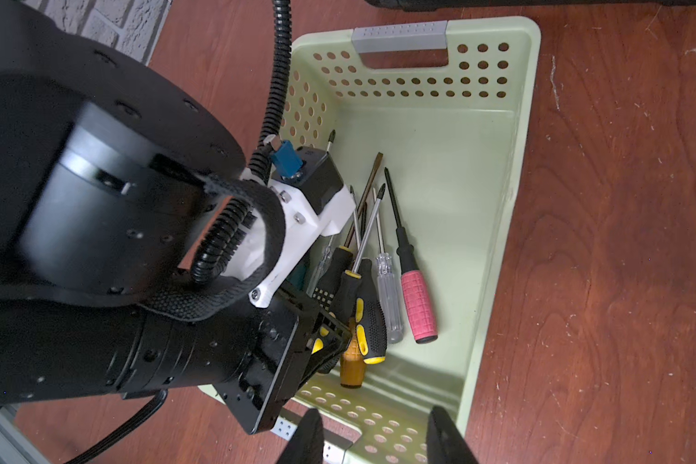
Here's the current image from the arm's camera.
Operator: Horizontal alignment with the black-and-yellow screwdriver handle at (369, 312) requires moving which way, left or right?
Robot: It's left for the black-and-yellow screwdriver handle at (369, 312).
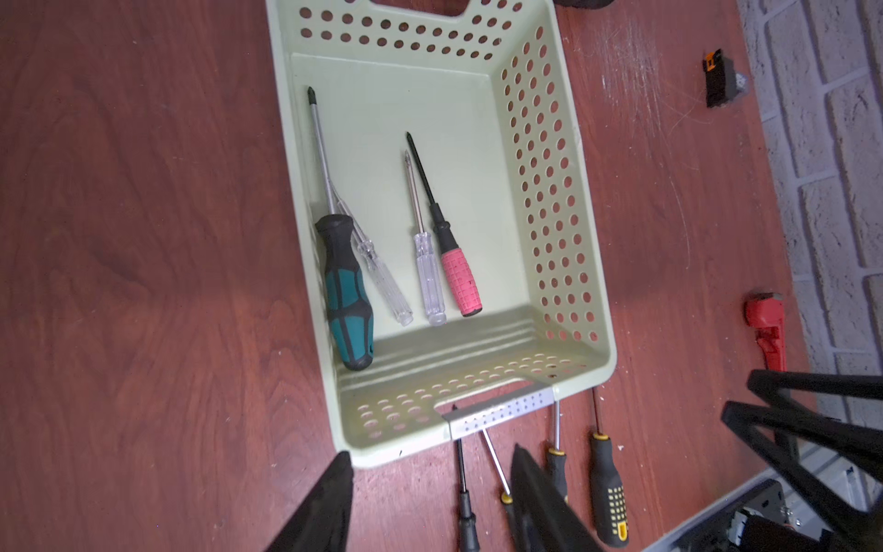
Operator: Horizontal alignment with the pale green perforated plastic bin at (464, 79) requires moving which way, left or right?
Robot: It's right for the pale green perforated plastic bin at (464, 79).
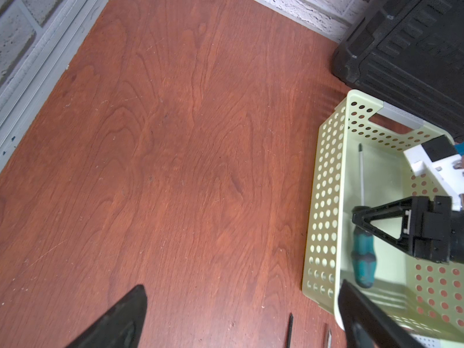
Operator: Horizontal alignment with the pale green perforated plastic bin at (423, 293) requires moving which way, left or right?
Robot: It's right for the pale green perforated plastic bin at (423, 293).
